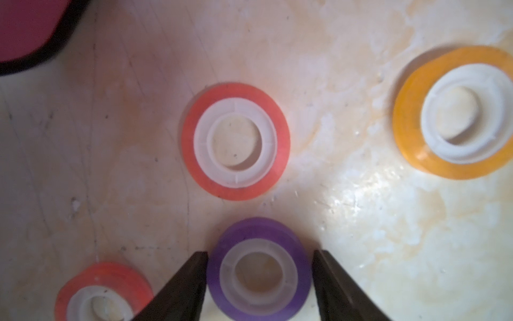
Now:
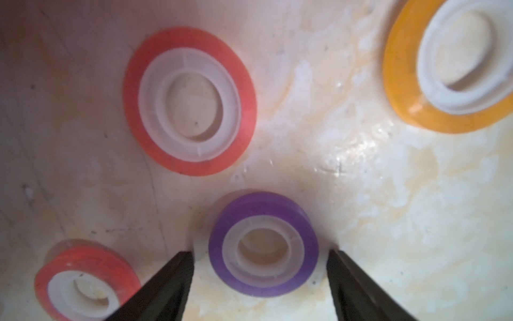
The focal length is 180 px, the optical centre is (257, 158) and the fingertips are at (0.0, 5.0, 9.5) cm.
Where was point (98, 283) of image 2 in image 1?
[119, 301]
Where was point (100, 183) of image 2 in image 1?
[142, 201]
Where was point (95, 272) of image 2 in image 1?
[119, 289]
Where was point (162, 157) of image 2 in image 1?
[205, 181]
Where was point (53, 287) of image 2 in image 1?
[73, 303]
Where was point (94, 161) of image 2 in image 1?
[141, 181]
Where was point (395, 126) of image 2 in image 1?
[404, 170]
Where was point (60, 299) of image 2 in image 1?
[75, 317]
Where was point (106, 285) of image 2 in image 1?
[126, 304]
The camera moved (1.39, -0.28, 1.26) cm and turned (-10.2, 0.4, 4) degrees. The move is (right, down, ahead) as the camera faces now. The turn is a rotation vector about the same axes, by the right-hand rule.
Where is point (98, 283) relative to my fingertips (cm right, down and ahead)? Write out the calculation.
Match in image 1: (119, 301)
Lens distortion: small
With the camera's turn undone = (119, 301) rotated by (10.2, -0.4, -4) degrees = (141, 263)
Shift in x = 141 − 98 = 43 px
Pixels from centre = 141 − 257 = -116 px
Depth = (focal length × move right − pixels from centre × move ahead) / shift = (180 × 1.39 − (-116) × 1.26) / 43 = (250.2 − (-146.16)) / 43 = 396.36 / 43 = 9.2 cm
Right of the camera ≈ -8.2 cm
Down from the camera ≈ 6.0 cm
From the fingertips = (right, down, depth) − fingertips = (-8.2, 6.0, 9.2) − (0.0, 5.0, 9.5) = (-8.2, 1.0, -0.3) cm
Between the fingers? no
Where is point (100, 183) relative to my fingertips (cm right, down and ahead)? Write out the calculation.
Match in image 1: (142, 201)
Lens distortion: small
With the camera's turn undone = (142, 201) rotated by (10.2, -0.4, -4) degrees = (146, 176)
Shift in x = 146 − 100 = 46 px
Pixels from centre = 146 − 257 = -111 px
Depth = (focal length × move right − pixels from centre × move ahead) / shift = (180 × 1.39 − (-111) × 1.26) / 46 = (250.2 − (-139.86)) / 46 = 390.06 / 46 = 8.5 cm
Right of the camera = (x − centre x) × depth / focal length = (100 − 257) × 8.5 / 180 = -7.4 cm
Down from the camera = (y − centre y) × depth / focal length = (183 − 158) × 8.5 / 180 = 1.2 cm
From the fingertips = (right, down, depth) − fingertips = (-7.4, 1.2, 8.5) − (0.0, 5.0, 9.5) = (-7.4, -3.8, -1.0) cm
Between the fingers? no
